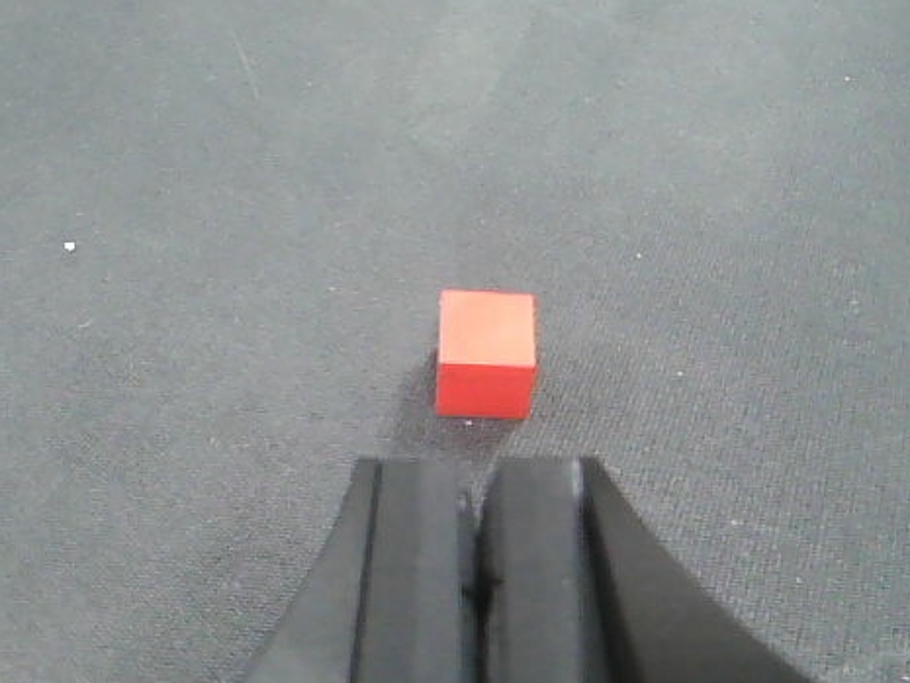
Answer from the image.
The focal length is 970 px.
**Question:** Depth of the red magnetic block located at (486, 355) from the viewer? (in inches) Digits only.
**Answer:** 13.6

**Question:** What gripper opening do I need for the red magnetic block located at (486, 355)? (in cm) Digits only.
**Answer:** 3.6

